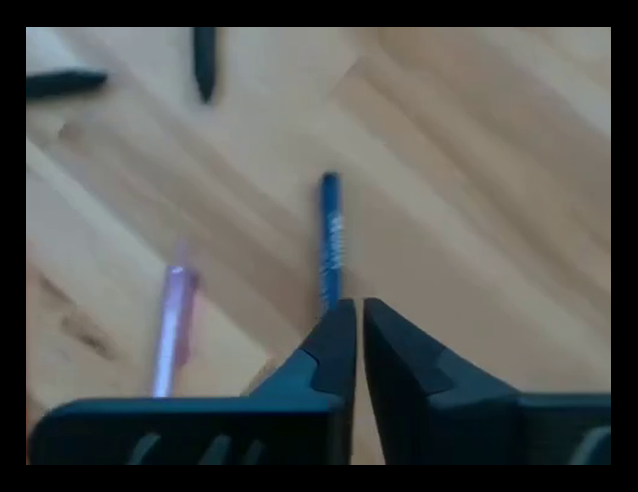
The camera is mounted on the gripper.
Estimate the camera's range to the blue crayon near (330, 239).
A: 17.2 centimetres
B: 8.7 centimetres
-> A
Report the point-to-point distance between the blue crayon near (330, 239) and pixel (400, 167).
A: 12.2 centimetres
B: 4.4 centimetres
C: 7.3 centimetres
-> B
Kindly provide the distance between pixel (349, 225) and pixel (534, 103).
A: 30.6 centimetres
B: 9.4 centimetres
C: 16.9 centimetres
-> B
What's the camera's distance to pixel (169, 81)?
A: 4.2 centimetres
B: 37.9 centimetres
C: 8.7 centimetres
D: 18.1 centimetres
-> D
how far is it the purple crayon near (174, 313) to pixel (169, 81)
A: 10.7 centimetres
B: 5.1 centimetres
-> A
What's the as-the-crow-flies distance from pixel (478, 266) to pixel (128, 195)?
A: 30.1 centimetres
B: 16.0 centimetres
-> B
